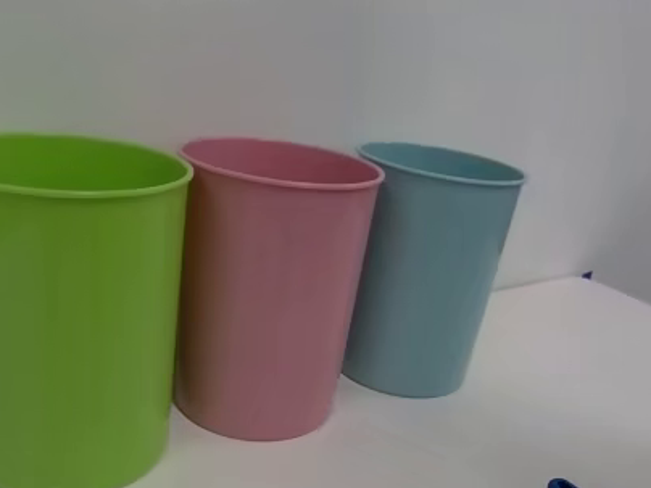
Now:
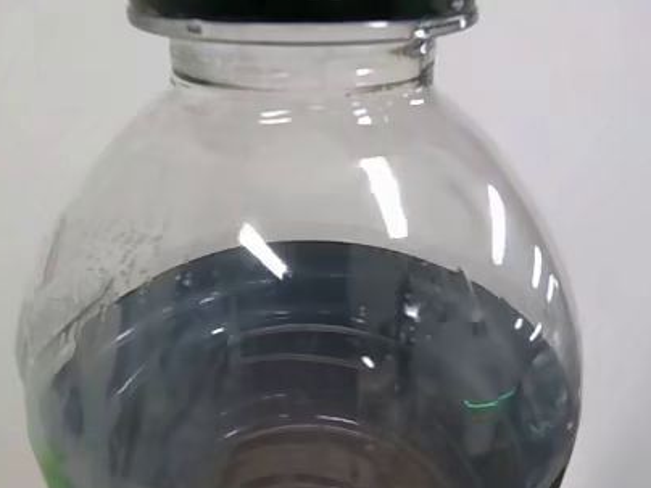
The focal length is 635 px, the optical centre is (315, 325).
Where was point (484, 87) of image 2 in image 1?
out of view
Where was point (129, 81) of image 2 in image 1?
out of view
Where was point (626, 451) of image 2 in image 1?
[643, 202]
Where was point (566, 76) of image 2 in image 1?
out of view
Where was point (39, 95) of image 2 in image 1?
out of view
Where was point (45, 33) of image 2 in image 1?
out of view
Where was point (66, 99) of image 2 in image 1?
out of view
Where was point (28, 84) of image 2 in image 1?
out of view
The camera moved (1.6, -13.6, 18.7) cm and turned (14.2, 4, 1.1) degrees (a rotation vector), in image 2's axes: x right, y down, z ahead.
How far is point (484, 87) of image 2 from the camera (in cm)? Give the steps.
Same point in image 1: out of view, so can't triangulate
Estimated depth: about 51.8 cm
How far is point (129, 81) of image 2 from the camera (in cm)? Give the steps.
Same point in image 1: out of view, so can't triangulate
Estimated depth: about 33.9 cm
